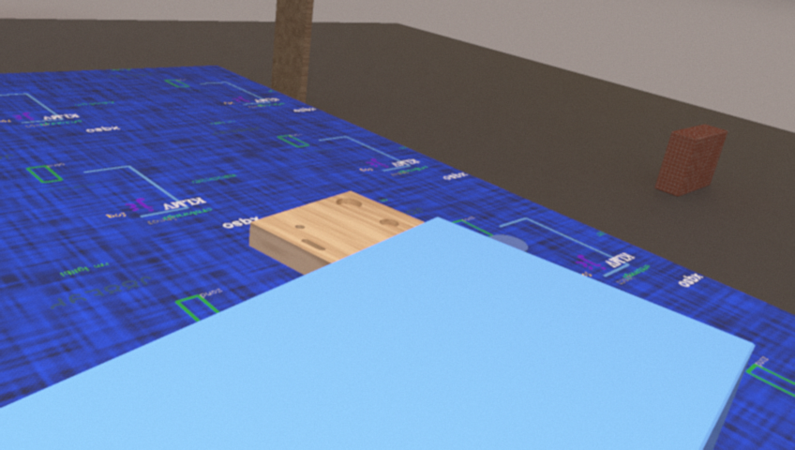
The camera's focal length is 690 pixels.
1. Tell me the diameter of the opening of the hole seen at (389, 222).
1 centimeter
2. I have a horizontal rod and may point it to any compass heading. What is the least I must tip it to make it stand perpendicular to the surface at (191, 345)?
90 degrees
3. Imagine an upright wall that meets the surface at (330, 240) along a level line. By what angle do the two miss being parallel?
90 degrees
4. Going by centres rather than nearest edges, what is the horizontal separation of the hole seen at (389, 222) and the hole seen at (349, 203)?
3 centimeters
